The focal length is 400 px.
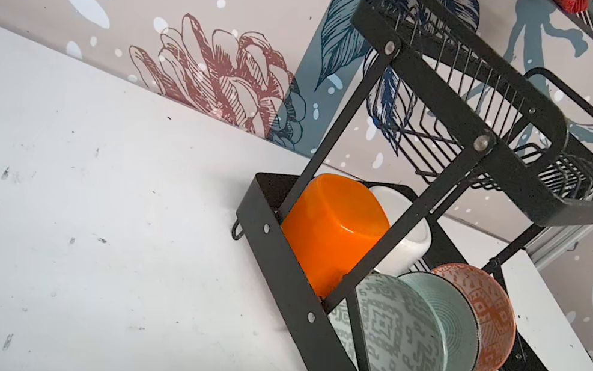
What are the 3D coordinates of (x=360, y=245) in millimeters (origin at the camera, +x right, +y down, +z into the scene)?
(61, 55, 384)

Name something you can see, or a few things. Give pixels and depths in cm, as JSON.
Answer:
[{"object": "orange bowl", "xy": [332, 228], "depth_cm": 37.7}, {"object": "black dish rack", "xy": [320, 340], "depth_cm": 34.6}]

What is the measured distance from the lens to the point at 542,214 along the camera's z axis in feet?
0.750

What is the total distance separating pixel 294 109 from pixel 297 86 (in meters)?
0.034

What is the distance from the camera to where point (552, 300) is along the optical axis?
2.447 ft

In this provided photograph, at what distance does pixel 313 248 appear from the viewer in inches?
15.06

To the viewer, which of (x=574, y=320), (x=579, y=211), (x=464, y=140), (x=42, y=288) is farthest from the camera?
(x=574, y=320)

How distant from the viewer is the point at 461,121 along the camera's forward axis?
0.228m

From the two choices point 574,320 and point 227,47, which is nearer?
point 227,47

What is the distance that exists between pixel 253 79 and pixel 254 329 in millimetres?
366

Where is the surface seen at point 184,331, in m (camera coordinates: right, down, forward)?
(-0.096, 0.117, 0.333)

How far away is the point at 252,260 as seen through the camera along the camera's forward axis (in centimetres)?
43.4

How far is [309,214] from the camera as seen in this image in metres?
0.380

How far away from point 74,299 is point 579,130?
0.810m

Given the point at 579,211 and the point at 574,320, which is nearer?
the point at 579,211

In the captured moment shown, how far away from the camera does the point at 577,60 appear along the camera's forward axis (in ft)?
2.158

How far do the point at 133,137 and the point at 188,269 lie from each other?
0.583 feet

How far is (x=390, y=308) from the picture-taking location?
37.5 centimetres
